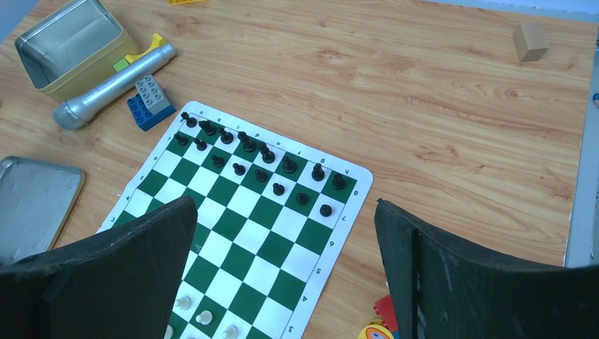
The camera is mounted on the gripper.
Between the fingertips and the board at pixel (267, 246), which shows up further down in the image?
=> the board at pixel (267, 246)
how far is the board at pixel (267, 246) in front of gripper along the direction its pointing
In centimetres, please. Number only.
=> 9.2
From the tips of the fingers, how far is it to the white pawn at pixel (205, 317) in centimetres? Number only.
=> 29.4
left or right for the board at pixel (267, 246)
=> left
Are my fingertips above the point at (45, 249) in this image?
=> yes
